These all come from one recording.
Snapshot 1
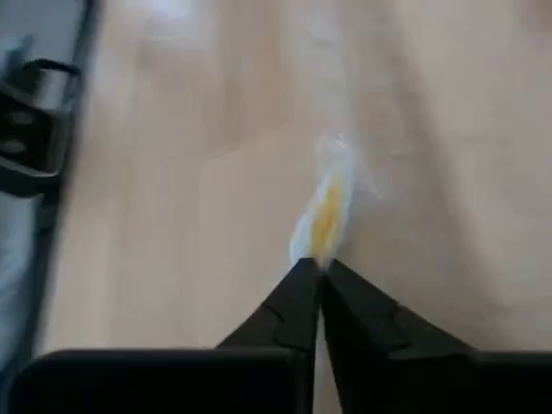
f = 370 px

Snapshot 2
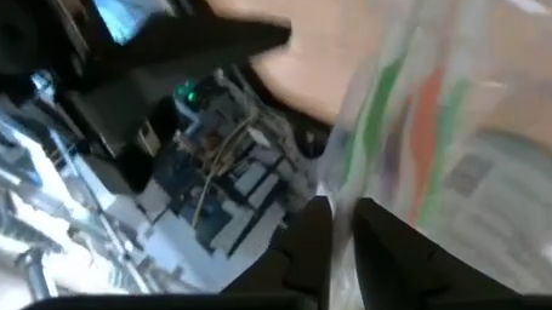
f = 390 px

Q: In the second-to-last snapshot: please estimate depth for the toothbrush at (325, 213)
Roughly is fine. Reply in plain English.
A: About 4 in.
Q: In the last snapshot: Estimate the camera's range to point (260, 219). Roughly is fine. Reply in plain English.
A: 191 in from the camera.
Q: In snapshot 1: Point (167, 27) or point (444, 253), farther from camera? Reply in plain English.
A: Farther: point (167, 27)
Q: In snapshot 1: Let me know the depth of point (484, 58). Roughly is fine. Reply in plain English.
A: 4 in.
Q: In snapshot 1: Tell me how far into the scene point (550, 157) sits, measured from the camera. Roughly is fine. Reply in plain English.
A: About 3 in.
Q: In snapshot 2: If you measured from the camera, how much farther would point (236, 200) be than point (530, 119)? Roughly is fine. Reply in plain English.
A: Estimated 177 in.
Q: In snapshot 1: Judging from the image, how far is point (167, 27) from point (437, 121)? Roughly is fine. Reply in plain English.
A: Around 5 in, point to point.
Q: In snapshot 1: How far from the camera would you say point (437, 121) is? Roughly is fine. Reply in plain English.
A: Looks like 4 in.
